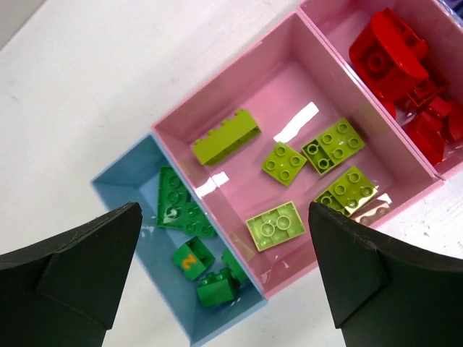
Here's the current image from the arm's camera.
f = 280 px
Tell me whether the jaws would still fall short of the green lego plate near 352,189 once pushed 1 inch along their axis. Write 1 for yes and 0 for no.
1
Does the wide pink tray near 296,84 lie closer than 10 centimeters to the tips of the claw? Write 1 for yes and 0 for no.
0
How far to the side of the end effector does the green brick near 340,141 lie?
10.1 centimeters right
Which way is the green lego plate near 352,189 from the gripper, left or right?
Right
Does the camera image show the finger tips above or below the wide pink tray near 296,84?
Below
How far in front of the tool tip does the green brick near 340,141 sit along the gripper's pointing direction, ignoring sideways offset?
Approx. 10.1 centimeters
